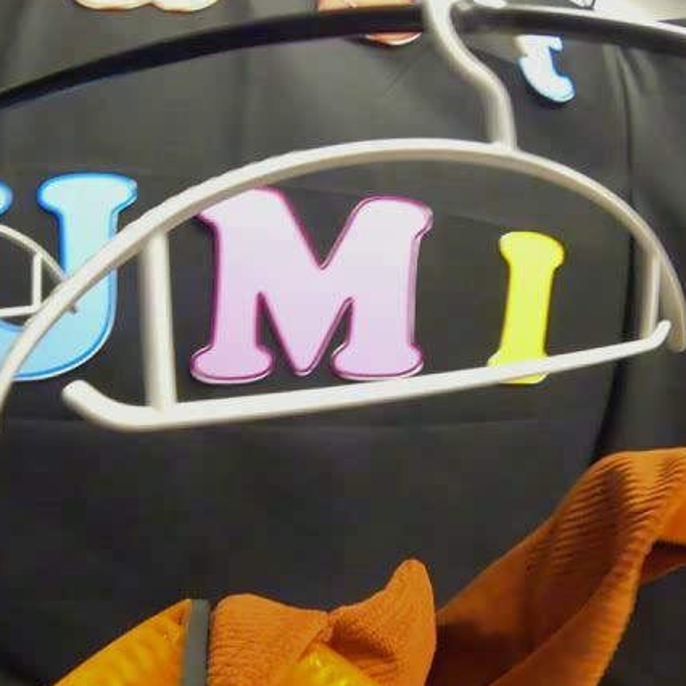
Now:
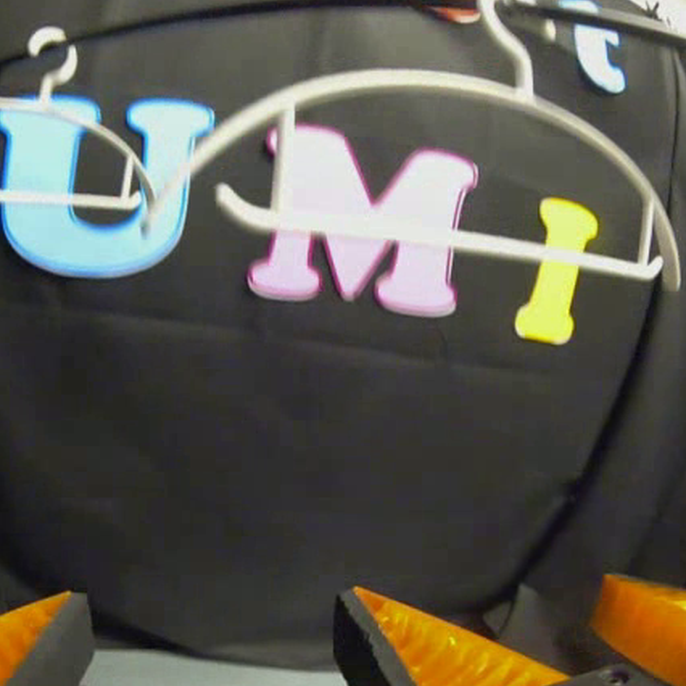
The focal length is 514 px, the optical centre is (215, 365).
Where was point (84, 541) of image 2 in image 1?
[60, 642]
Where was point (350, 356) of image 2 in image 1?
[312, 432]
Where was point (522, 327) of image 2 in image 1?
[494, 374]
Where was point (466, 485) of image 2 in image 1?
[454, 543]
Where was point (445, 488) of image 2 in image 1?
[432, 550]
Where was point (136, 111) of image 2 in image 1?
[49, 189]
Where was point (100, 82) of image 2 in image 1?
[7, 159]
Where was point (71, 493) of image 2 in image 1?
[37, 597]
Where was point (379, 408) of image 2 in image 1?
[351, 482]
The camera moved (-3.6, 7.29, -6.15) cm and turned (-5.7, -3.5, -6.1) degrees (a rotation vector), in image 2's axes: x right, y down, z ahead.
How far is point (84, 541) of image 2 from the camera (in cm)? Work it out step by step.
In image 1: (60, 642)
Lens distortion: too large to triangulate
Depth by eye ≈ 89.5 cm
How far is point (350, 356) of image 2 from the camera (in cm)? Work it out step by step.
In image 1: (312, 432)
Lens distortion: too large to triangulate
Depth by eye ≈ 79.9 cm
